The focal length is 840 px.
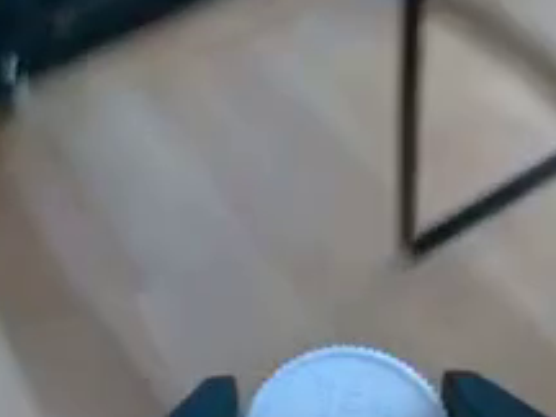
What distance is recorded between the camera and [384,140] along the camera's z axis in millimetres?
416

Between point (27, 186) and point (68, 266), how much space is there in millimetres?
62

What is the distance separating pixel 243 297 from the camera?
0.36 meters

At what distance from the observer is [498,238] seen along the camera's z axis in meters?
0.36

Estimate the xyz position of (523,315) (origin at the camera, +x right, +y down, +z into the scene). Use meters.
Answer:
(0.099, 0.044, 0.336)

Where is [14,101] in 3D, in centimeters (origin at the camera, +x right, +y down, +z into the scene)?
(-14.7, -5.9, 46.7)

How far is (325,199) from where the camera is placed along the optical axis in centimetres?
39.5

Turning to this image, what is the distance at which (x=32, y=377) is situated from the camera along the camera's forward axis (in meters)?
0.35

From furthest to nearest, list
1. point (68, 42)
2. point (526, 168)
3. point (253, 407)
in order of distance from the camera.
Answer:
point (68, 42) → point (526, 168) → point (253, 407)

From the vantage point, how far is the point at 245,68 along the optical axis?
465 millimetres

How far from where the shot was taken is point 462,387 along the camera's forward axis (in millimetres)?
100

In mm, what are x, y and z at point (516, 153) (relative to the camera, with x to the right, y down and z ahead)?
(112, -25, 396)

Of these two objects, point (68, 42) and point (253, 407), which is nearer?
point (253, 407)

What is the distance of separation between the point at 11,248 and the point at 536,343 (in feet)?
0.80

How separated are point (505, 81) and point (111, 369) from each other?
24.0cm

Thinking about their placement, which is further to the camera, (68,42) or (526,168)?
(68,42)

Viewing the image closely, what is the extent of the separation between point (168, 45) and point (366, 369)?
409 mm

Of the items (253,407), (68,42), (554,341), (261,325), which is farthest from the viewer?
(68,42)

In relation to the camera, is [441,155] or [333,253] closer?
[333,253]

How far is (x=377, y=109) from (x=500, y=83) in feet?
0.21

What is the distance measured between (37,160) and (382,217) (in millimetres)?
183

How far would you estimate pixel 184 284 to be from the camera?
0.37m

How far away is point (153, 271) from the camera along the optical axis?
0.38 meters
